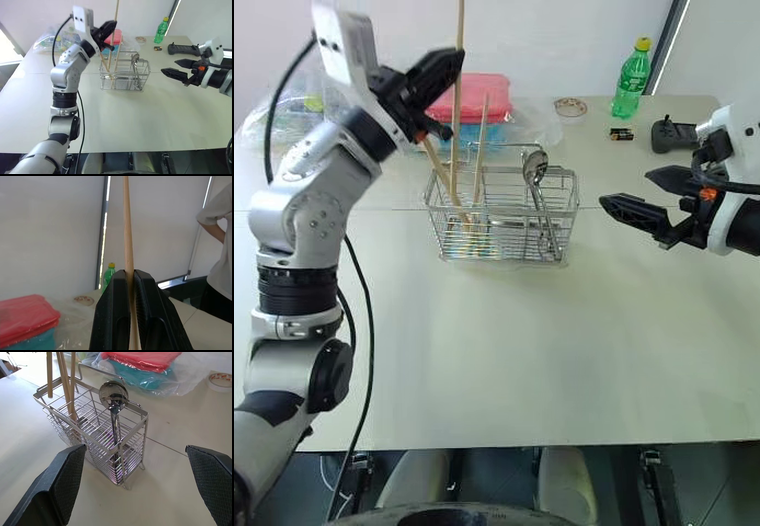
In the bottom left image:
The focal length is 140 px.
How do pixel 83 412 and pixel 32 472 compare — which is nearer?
pixel 32 472

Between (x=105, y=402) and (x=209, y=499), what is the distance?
0.184 meters

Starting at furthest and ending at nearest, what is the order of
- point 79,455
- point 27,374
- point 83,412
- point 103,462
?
point 27,374 > point 83,412 > point 103,462 > point 79,455

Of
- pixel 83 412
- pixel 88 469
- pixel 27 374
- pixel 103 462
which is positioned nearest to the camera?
pixel 103 462

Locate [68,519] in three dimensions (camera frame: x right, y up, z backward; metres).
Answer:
(-0.022, -0.039, -0.069)

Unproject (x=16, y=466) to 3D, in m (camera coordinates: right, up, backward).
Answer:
(-0.237, -0.066, -0.343)

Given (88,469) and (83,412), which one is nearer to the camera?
(88,469)

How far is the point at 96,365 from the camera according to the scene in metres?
0.499

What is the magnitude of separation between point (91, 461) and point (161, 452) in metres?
0.156

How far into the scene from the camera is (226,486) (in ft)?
0.209

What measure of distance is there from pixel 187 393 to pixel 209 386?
77 mm

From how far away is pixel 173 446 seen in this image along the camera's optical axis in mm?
329

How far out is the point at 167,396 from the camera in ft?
1.416

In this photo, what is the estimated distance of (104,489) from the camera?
0.925 feet

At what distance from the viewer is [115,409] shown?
227 millimetres

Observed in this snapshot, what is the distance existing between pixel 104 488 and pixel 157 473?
0.361 feet

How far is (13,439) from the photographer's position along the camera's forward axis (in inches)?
15.65

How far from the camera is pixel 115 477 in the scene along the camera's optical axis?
25.0 cm

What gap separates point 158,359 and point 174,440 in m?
0.270

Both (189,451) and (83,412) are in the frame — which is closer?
(189,451)

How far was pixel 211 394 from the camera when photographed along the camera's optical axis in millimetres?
431

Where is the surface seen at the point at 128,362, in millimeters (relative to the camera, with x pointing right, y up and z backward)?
(46, 239, -444)

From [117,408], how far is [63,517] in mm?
185
